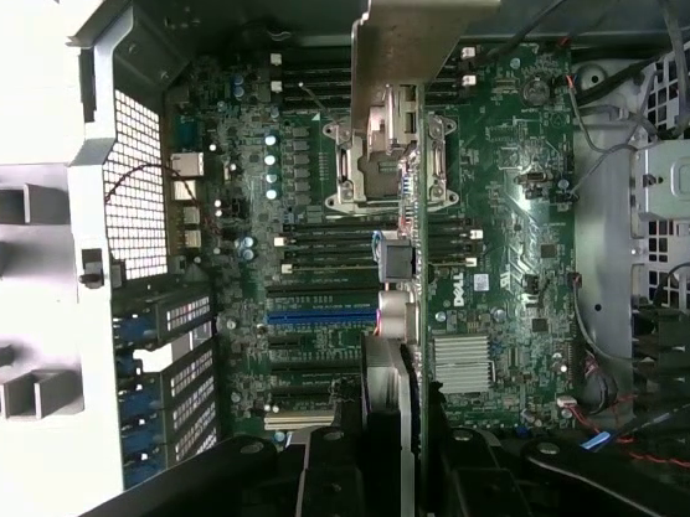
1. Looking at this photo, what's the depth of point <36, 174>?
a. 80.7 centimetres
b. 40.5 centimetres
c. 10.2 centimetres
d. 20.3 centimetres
b. 40.5 centimetres
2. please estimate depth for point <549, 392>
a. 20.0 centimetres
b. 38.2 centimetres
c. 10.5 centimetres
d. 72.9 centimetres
b. 38.2 centimetres
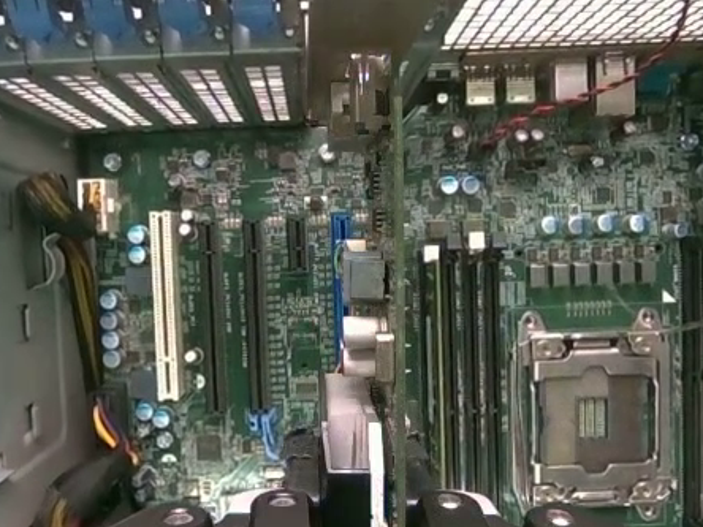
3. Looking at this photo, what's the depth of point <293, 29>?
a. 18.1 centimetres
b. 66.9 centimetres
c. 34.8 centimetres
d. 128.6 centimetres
a. 18.1 centimetres
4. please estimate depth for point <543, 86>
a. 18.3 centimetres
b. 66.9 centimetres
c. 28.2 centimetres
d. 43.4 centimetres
c. 28.2 centimetres
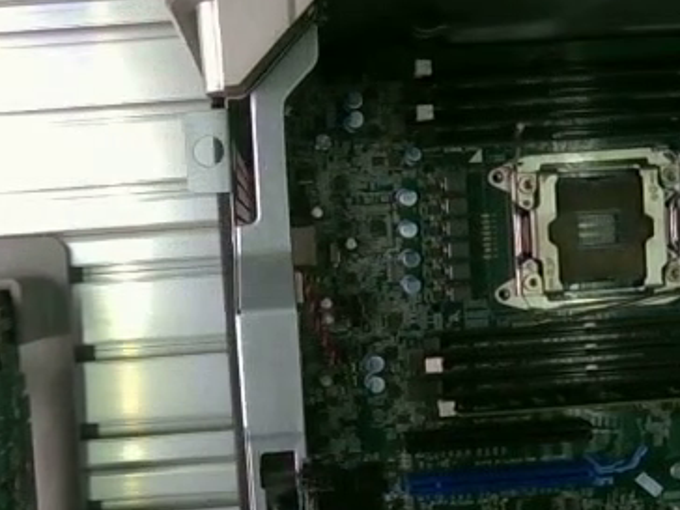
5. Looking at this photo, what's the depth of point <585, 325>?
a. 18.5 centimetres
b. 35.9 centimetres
b. 35.9 centimetres
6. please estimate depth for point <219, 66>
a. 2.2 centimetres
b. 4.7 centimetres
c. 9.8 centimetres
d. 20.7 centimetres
d. 20.7 centimetres
